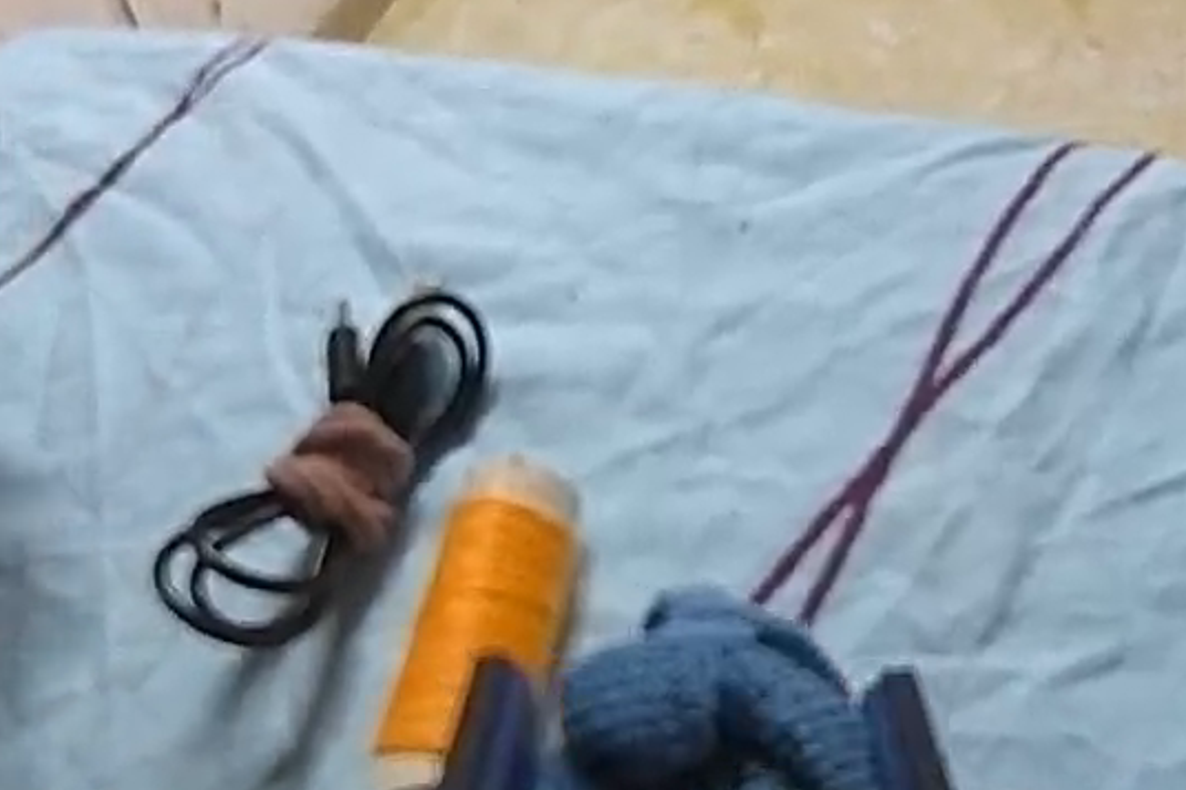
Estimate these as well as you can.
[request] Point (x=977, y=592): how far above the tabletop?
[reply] Its height is 0 millimeters.
